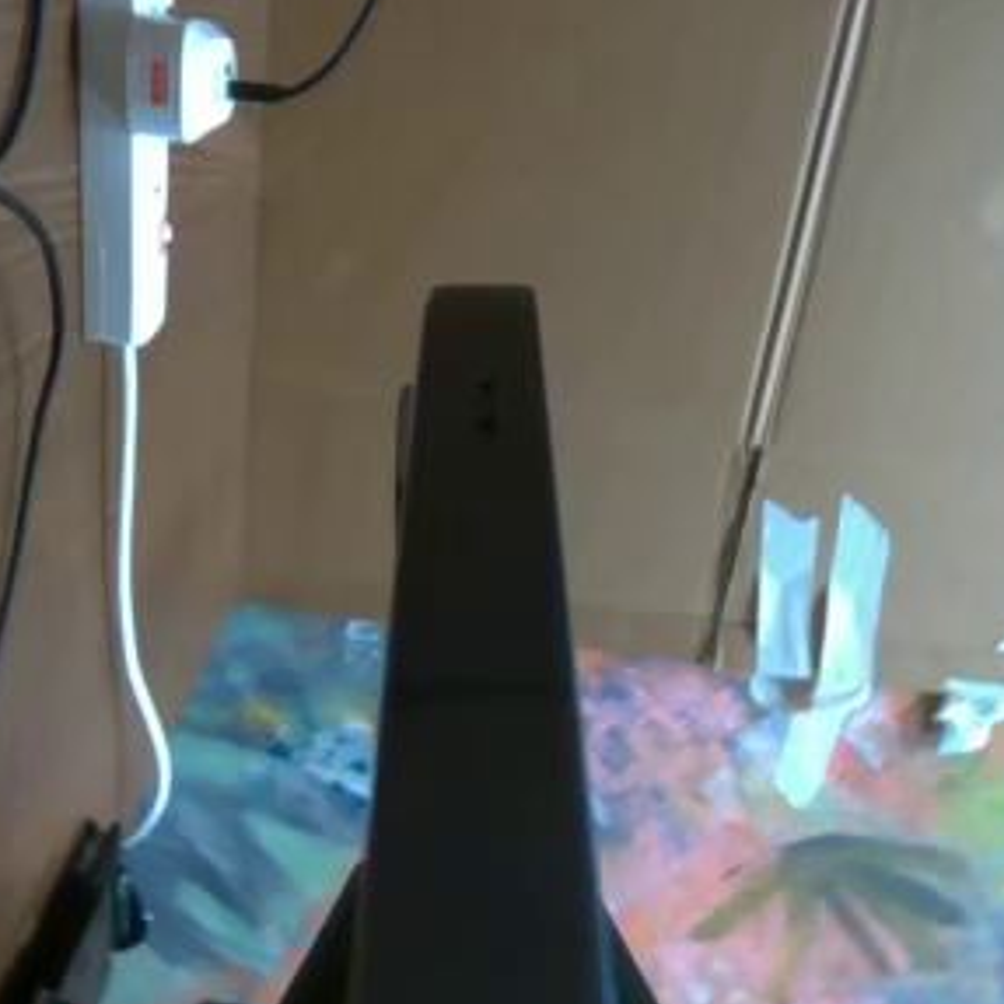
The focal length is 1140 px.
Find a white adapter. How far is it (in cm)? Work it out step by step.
Position in the image: (152, 57)
Opposite edges: (82, 115), (229, 115)
Apparent size = 229 - 82 = 147 px
Physical size ~ 6.3 cm
Distance from the camera = focal length * physical size / apparent size = 1140 * 6.3 / 147 = 48.9 cm
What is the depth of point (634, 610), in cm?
106.7
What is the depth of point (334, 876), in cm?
120.6
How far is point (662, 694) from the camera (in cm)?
110.6
